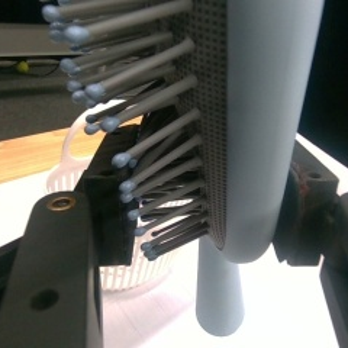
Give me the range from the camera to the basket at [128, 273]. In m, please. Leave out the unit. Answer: 0.269
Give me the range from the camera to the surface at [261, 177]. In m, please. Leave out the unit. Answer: 0.076
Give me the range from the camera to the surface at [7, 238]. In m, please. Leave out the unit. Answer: 0.303
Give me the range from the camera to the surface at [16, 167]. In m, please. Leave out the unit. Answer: 0.400
